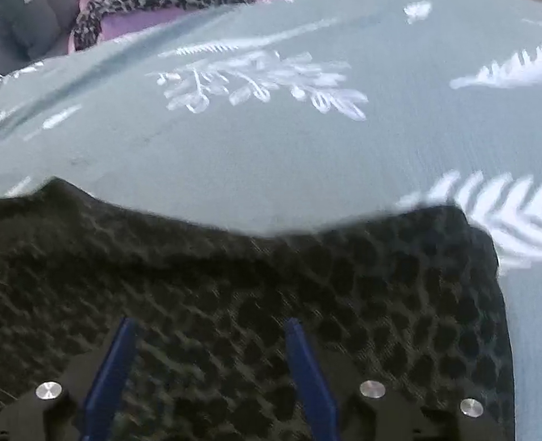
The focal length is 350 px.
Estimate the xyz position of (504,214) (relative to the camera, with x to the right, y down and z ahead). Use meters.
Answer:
(0.157, -0.006, 0.195)

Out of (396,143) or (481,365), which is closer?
(481,365)

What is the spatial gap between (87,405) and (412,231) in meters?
0.121

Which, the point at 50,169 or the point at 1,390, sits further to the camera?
the point at 50,169

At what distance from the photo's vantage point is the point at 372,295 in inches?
4.93

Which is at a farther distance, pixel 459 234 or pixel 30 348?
pixel 30 348

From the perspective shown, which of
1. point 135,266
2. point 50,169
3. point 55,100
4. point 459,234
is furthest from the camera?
point 55,100

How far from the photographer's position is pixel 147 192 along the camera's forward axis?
27.6cm

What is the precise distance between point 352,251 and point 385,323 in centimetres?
3.0

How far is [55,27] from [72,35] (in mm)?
202

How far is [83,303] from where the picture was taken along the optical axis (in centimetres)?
17.1

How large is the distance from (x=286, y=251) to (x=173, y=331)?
0.062 metres

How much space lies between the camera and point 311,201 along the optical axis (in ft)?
0.774

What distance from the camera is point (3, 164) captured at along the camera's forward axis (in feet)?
1.265

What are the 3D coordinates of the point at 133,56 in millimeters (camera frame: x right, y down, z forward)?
(-237, -301, 547)

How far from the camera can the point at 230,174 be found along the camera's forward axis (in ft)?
0.896

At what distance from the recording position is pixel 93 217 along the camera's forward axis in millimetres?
212

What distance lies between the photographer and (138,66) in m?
0.529

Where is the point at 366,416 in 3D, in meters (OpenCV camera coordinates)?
(0.024, 0.044, 0.069)

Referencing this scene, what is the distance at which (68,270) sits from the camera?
0.185m

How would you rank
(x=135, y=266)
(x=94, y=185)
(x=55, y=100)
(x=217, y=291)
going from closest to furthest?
(x=217, y=291)
(x=135, y=266)
(x=94, y=185)
(x=55, y=100)

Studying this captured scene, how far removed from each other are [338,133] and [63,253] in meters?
0.232
